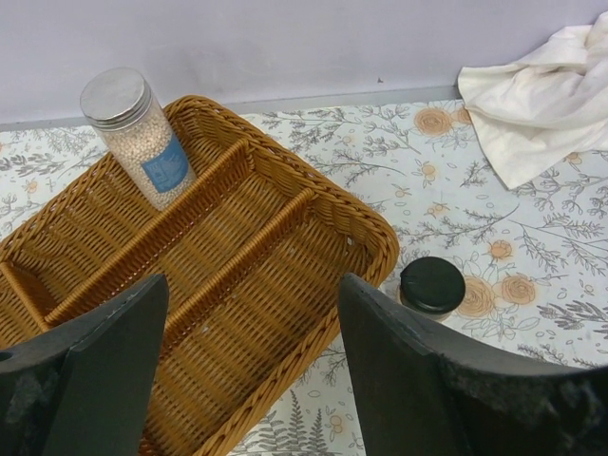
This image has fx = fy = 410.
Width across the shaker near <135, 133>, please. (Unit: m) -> Around 0.055 metres
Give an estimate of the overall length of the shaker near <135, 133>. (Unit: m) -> Around 0.129 metres
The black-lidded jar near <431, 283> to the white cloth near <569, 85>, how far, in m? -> Around 0.290 metres
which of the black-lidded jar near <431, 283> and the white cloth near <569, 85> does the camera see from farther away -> The white cloth
